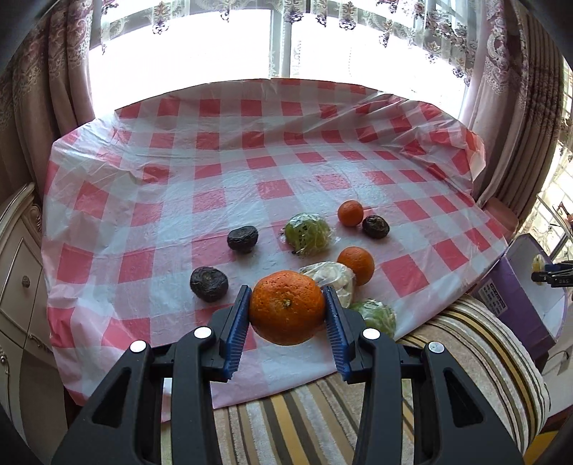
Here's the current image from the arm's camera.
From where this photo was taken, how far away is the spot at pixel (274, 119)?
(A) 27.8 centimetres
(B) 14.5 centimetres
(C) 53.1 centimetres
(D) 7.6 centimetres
(C) 53.1 centimetres
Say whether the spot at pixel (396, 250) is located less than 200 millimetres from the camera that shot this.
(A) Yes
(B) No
(B) No
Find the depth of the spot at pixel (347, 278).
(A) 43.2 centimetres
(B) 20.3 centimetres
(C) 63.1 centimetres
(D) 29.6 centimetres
(B) 20.3 centimetres
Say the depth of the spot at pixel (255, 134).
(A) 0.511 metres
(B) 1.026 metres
(A) 0.511 metres
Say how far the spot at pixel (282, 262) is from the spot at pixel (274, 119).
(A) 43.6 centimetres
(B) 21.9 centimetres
(A) 43.6 centimetres
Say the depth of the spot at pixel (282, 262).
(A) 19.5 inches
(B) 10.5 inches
(B) 10.5 inches
